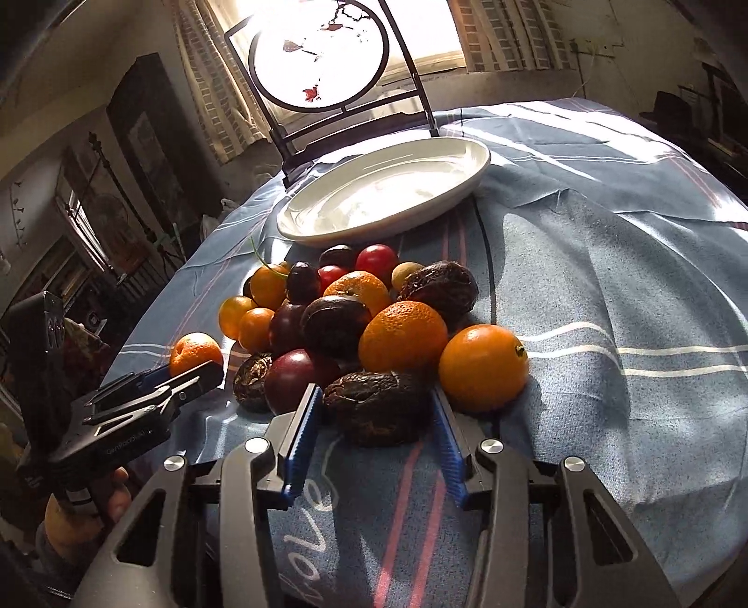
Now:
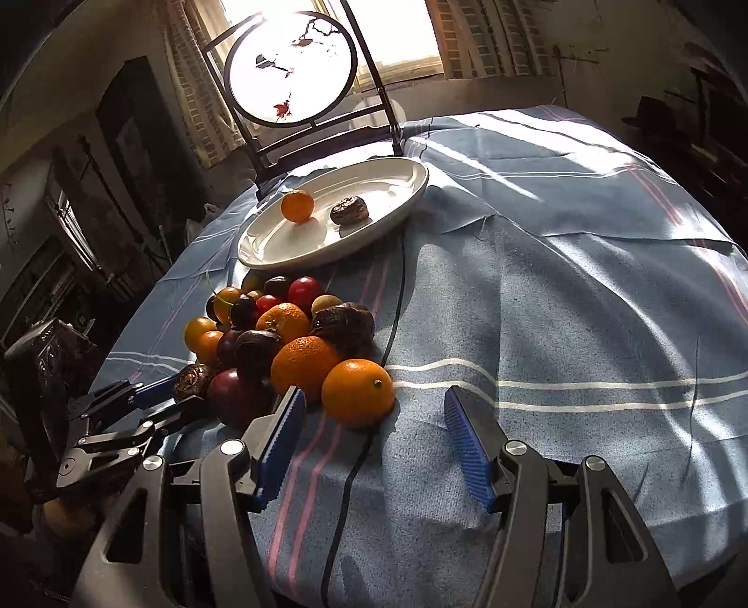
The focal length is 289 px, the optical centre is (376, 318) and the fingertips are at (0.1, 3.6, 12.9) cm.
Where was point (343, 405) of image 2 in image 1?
[477, 381]
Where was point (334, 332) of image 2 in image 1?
[439, 296]
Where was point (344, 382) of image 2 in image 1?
[476, 350]
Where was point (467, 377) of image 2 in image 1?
[601, 342]
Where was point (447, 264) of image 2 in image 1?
[538, 232]
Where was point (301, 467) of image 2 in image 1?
[419, 468]
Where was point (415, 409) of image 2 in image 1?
[558, 381]
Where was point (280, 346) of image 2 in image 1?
[371, 313]
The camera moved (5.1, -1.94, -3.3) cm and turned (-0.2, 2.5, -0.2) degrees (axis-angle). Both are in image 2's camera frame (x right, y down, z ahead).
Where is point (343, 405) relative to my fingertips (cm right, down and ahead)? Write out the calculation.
Same point in image 1: (477, 381)
Lens distortion: small
Corrected for the turn = (477, 381) rotated by (0.2, -2.5, 0.2) degrees = (463, 379)
Disparity in x = 463 - 343 = 120 px
Pixels from centre = 463 - 376 = 87 px
Depth = (focal length · move right - pixels from centre · move ahead) / disparity = (289 · 5.1 - 87 · (-3.3)) / 120 = (1473.9 - (-287.1)) / 120 = 1761 / 120 = 14.7 cm
Right of the camera ≈ -1.7 cm
Down from the camera ≈ 4.6 cm
Offset = (right, down, depth) - fingertips = (-1.7, 4.6, 14.7) - (0.1, 3.6, 12.9) = (-1.8, 1.0, 1.8) cm
Is that point where the fingertips would close? maybe
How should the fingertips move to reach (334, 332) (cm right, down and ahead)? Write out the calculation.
Same point in image 1: (439, 296)
Lens distortion: small
Corrected for the turn = (439, 296) rotated by (0.2, -2.5, 0.2) degrees = (426, 295)
Disparity in x = 426 - 334 = 92 px
Pixels from centre = 426 - 376 = 50 px
Depth = (focal length · move right - pixels from centre · move ahead) / disparity = (289 · 5.1 - 50 · (-3.3)) / 92 = (1473.9 - (-165)) / 92 = 1638.9 / 92 = 17.8 cm
Right of the camera = (x - centre x) · depth / focal length = (334 - 376) · 17.8 / 289 = -2.6 cm
Down from the camera = (y - centre y) · depth / focal length = (332 - 318) · 17.8 / 289 = 0.9 cm
Offset = (right, down, depth) - fingertips = (-2.6, 0.9, 17.8) - (0.1, 3.6, 12.9) = (-2.7, -2.7, 4.9) cm
Is that point where the fingertips would close? no
